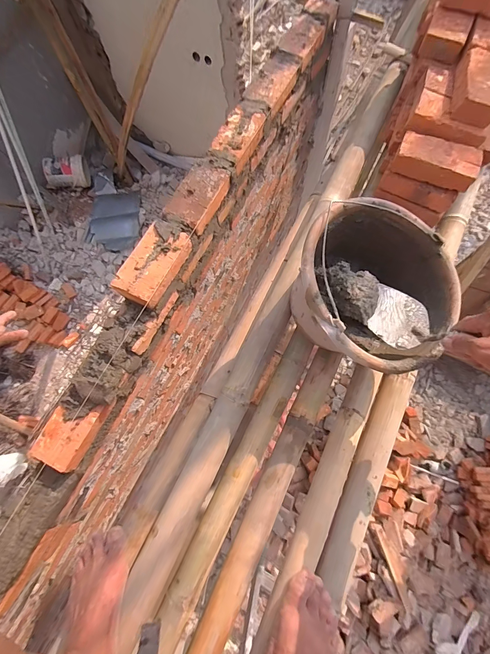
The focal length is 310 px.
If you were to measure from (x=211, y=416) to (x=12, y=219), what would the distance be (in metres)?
2.587

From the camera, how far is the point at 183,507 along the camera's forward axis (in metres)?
0.525

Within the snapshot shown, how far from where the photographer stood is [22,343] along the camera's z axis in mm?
2180

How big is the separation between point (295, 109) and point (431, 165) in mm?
427

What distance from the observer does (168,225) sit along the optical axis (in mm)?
597

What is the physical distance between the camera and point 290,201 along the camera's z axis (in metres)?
1.245

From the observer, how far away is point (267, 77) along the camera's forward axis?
27.74 inches

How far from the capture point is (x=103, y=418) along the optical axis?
575 mm

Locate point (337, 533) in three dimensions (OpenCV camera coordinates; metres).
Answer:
(0.161, 0.361, 0.537)

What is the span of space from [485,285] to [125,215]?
258.9cm

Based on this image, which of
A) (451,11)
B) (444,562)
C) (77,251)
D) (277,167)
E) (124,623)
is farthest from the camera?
(77,251)

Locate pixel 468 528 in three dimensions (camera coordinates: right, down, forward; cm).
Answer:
(141.9, 128.2, 195.5)

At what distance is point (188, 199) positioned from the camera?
0.621 metres

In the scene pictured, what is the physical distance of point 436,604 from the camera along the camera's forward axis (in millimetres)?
1832

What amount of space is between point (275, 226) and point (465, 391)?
6.641ft

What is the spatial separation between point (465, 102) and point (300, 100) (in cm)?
41.9

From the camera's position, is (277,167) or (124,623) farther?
(277,167)

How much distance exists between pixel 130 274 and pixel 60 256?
229.5 centimetres

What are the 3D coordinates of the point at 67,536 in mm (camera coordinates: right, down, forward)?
(-380, 449, 659)

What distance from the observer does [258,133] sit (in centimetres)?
68.1

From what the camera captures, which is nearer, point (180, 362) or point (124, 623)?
point (124, 623)

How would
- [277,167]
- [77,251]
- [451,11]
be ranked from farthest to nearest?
1. [77,251]
2. [277,167]
3. [451,11]

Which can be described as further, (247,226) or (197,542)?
(247,226)
